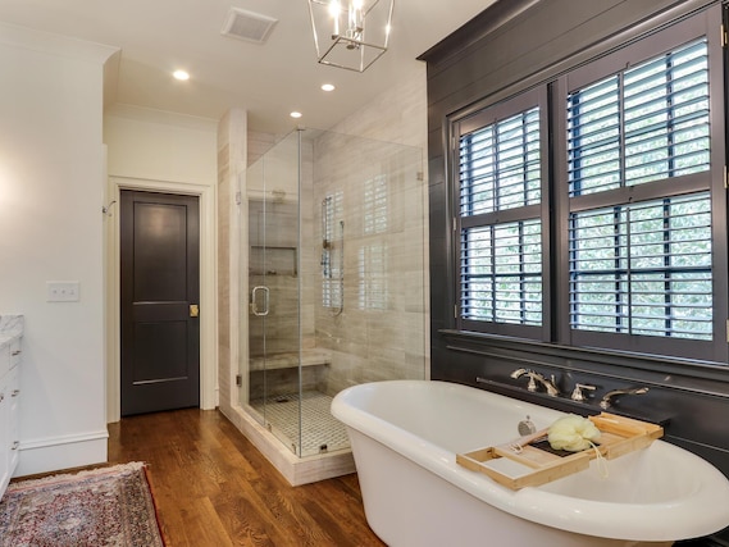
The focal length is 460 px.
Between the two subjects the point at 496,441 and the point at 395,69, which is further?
the point at 395,69

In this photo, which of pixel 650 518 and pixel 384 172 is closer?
pixel 650 518

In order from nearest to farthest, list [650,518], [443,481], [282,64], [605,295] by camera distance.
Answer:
[650,518] → [443,481] → [605,295] → [282,64]

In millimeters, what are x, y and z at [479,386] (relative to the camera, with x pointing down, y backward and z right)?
(681, -2757, 697)

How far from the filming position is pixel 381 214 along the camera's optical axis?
3516 millimetres

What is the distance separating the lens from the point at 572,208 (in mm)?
2220

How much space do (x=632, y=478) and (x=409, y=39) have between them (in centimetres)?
267

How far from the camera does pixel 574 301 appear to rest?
2.22 metres

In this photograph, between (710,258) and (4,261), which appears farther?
(4,261)

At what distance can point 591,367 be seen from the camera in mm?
2132

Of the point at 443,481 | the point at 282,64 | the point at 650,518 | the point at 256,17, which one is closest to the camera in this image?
the point at 650,518

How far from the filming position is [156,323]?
4.19m

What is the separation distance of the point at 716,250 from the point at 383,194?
2.20 m

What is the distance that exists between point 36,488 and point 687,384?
11.0ft

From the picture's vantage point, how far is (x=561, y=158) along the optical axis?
7.45ft

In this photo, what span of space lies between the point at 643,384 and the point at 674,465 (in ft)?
1.32

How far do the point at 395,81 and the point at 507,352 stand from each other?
2.24 metres

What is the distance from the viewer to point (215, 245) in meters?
4.39

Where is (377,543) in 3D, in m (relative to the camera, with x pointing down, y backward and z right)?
(1.25, -2.11, 0.06)

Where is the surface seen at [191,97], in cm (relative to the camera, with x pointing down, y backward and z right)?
(-146, -380, -144)

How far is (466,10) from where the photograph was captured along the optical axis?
262cm

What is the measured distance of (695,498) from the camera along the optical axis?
1.26m

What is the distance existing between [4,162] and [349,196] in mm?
2271
